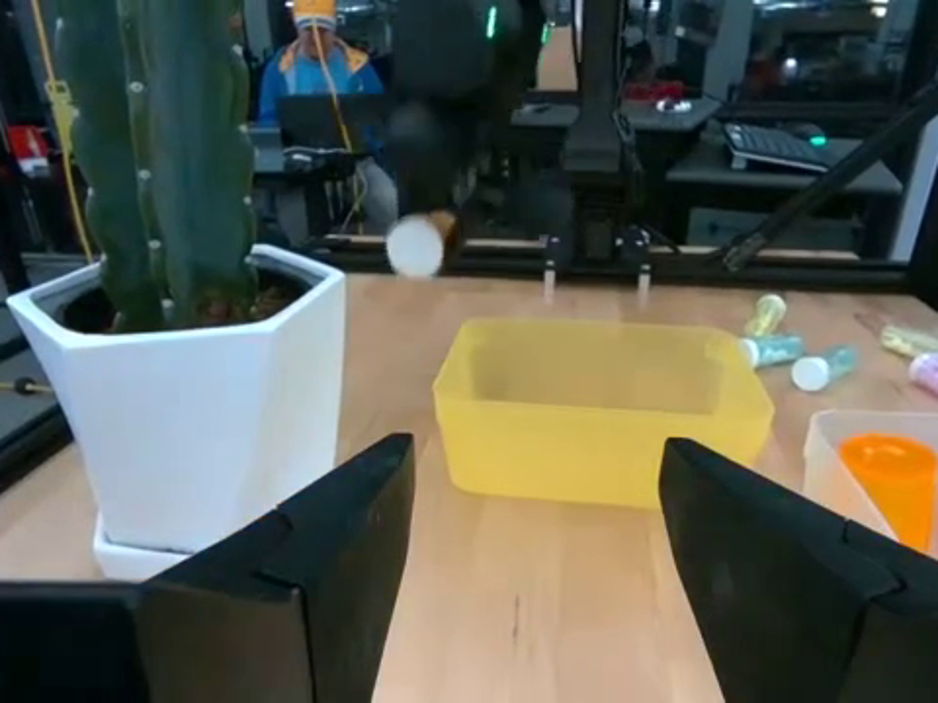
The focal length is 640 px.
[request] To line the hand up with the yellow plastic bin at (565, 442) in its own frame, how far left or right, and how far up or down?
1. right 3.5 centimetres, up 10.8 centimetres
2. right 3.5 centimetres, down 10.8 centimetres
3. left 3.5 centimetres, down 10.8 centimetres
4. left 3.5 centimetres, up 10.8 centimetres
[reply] 2
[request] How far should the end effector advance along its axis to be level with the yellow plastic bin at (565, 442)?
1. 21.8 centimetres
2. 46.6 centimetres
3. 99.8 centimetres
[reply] 1
